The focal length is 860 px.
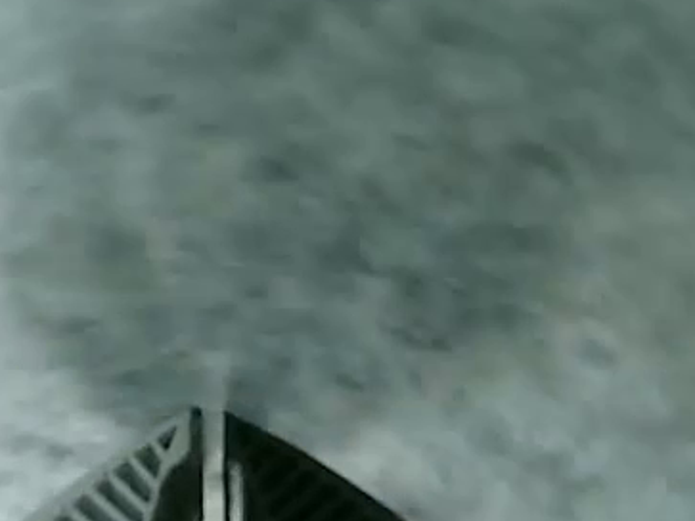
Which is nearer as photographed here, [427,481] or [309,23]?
[309,23]

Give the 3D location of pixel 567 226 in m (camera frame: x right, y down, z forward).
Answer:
(0.027, -0.004, 0.110)

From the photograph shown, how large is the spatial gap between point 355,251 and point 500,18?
3.2 centimetres

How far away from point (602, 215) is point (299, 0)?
4.5 centimetres

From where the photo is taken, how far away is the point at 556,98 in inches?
4.12

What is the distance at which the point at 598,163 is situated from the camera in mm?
107

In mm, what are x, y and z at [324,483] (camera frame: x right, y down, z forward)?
(-3, 27, 102)

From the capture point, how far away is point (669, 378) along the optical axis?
11.7cm

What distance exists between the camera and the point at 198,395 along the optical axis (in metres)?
0.11

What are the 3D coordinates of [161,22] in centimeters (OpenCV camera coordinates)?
(-2.1, -2.7, 9.8)

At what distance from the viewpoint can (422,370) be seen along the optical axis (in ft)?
0.38

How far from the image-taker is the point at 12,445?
114 millimetres

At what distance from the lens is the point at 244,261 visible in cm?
10.8

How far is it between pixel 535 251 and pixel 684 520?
0.154 ft

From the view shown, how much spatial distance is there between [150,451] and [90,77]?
1.83 inches

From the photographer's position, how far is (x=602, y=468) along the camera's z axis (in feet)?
0.40

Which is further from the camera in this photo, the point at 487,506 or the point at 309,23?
the point at 487,506

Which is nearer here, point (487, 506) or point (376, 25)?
point (376, 25)

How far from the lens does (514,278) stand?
111 mm

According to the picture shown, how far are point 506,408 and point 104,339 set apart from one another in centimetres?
5.4
